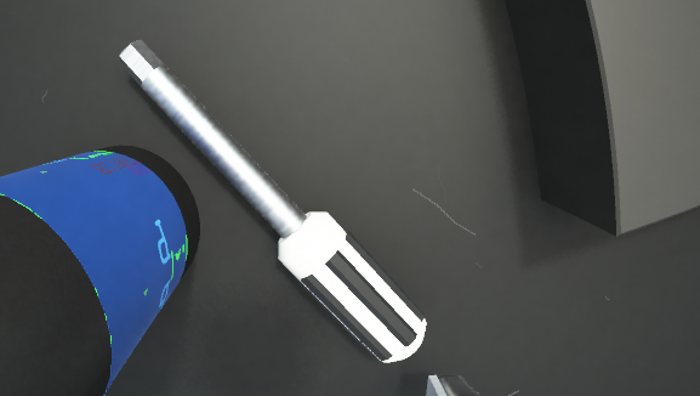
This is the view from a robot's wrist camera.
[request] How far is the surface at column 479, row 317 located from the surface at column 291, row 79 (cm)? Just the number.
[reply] 9.1
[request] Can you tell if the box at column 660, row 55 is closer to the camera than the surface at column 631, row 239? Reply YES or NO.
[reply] YES
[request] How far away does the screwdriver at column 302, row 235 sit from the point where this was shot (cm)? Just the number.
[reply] 11.1
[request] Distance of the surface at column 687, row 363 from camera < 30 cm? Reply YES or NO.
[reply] YES
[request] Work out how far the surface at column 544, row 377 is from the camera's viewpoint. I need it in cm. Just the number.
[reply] 14.7
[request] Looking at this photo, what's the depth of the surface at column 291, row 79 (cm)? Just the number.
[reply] 11.9
